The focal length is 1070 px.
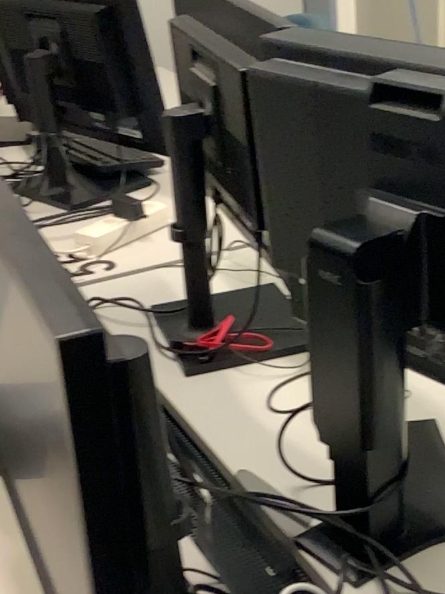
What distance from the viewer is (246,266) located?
1.96m

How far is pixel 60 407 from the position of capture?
70 centimetres

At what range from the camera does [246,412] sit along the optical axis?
147 cm

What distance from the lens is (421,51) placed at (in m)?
1.13

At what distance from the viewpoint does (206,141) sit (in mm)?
1548

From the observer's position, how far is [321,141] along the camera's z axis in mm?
1143

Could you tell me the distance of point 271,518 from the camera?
1260 mm

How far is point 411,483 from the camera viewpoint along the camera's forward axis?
1.21m
